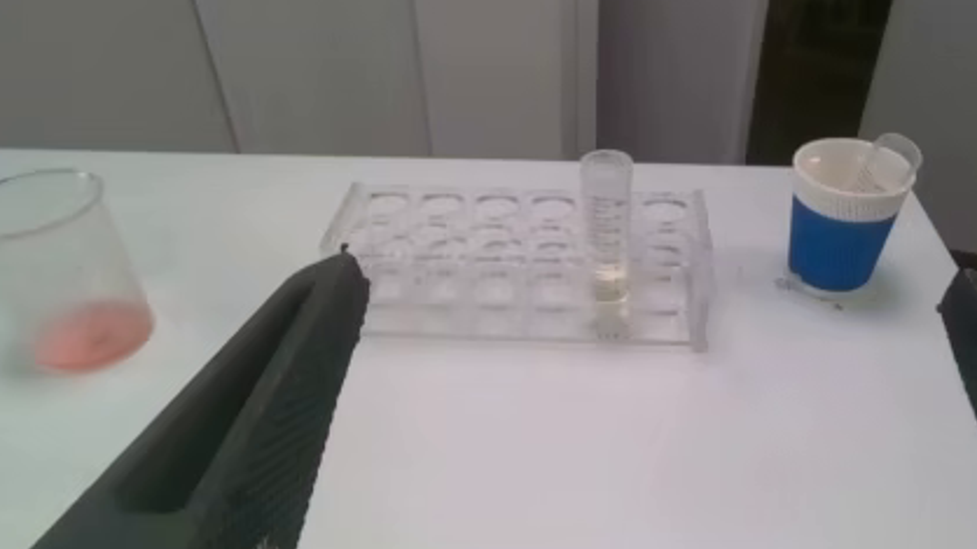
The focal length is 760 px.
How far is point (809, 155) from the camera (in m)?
0.505
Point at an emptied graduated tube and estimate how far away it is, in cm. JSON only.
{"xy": [604, 164], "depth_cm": 42.7}
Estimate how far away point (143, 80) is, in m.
1.365
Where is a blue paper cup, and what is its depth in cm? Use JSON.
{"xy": [854, 174], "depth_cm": 50.6}
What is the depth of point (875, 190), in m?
0.498
